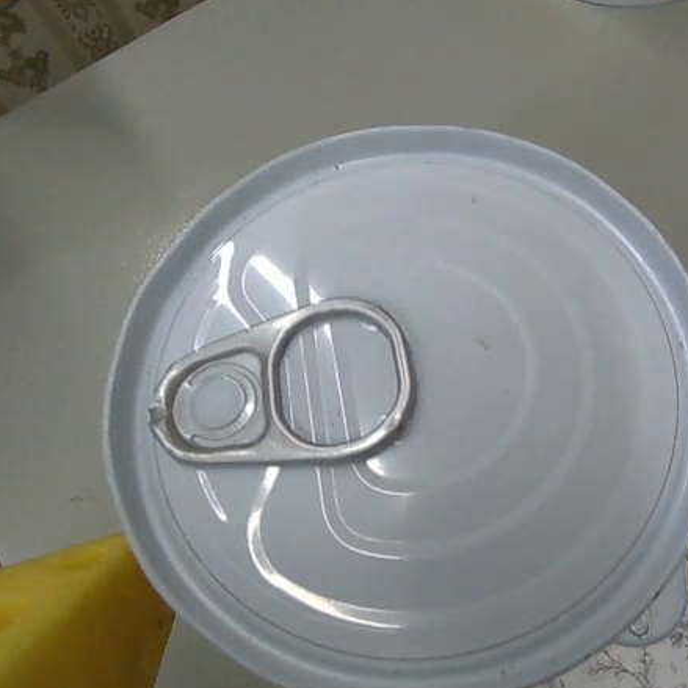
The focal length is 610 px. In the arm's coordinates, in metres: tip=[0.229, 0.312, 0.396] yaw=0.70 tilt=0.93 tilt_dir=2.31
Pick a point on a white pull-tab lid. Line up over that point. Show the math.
White pull-tab lid: at (461, 558)
Spot straight below the gripper: (433, 555)
Error right in the picture ≈ 0.004 m
Error up in the picture ≈ -0.002 m
Picture right, in the arm's axes = (cos(yaw), sin(yaw)) = (cos(0.70), sin(0.70)) = (0.765, 0.644)
Picture up, in the arm's axes = (-sin(yaw), cos(yaw)) = (-0.644, 0.765)
Move = error right × picture right + error up × picture up = 0.004 × (0.765, 0.644) + (-0.002) × (-0.644, 0.765) = (0.004, 0.001) m
New position = tip + move = (0.229, 0.312) + (0.004, 0.001) = (0.233, 0.313) m
Length of the move = √(0.004² + 0.001²) = 0.004 m
Lined up before the move (within 0.02 m)? 0.004 < 0.02, so yes
